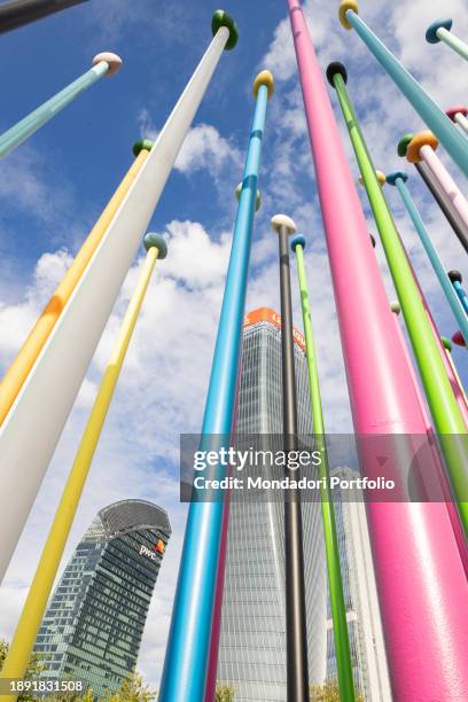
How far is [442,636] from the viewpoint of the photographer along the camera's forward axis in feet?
3.14

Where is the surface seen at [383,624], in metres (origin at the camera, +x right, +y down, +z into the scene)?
(0.36, 0.65, 1.04)

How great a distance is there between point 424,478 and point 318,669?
9551 centimetres

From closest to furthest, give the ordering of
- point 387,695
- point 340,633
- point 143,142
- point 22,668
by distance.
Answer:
1. point 22,668
2. point 340,633
3. point 143,142
4. point 387,695

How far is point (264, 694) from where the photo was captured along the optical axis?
74500mm

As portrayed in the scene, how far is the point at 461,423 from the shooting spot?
2.00 meters

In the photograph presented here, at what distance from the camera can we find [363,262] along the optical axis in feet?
5.88

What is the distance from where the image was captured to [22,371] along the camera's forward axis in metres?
3.26

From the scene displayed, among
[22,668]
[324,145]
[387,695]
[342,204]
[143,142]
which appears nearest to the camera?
[342,204]

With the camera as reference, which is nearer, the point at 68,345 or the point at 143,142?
the point at 68,345

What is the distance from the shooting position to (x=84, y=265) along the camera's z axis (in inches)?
162

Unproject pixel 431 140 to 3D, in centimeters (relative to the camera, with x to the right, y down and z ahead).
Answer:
(226, -240, 501)

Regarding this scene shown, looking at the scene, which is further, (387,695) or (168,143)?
(387,695)

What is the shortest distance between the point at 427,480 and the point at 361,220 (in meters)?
1.23

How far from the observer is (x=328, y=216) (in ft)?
6.89

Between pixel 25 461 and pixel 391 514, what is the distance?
38.0 inches

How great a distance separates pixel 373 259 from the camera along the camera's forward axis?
6.04 ft

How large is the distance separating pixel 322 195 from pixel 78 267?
101 inches

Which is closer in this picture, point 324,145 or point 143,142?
point 324,145

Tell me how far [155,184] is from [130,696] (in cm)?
4151

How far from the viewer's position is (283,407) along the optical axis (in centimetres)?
442

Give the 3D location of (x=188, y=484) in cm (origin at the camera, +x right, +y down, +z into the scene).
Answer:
(-27, 79, 258)

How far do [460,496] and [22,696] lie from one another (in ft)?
112
